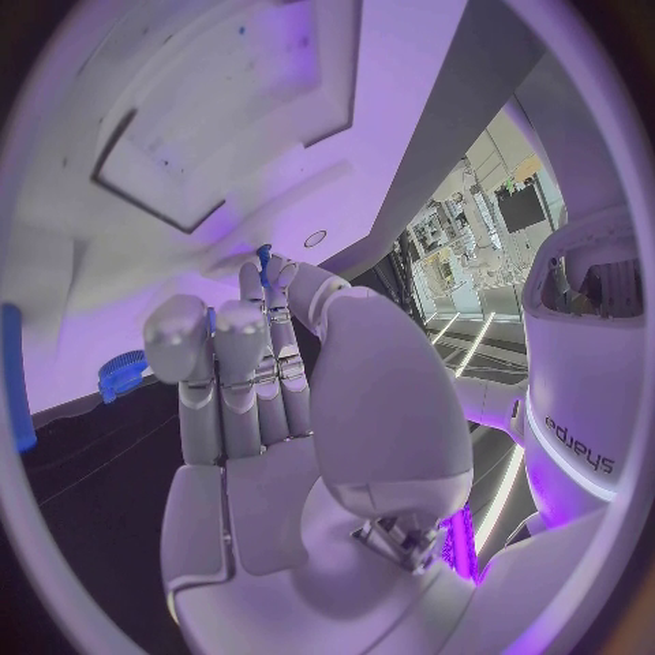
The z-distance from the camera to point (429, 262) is 2.747 metres.
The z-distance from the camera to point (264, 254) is 0.123 metres.
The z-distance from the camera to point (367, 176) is 0.118 metres.
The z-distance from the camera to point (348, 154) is 0.087 metres.
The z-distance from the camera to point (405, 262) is 0.609 metres.
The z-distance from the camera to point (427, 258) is 2.651 metres.
